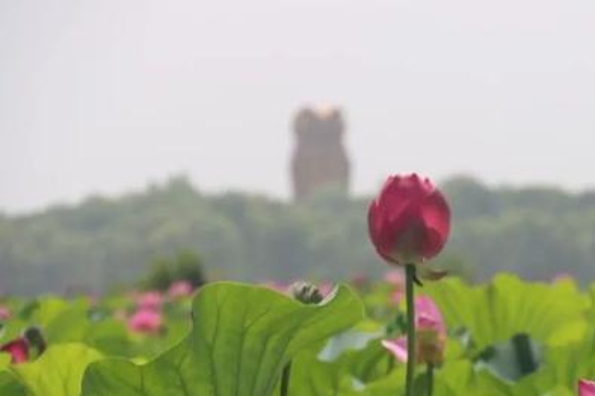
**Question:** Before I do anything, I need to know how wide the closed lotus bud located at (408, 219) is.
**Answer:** 8.4 centimetres or so.

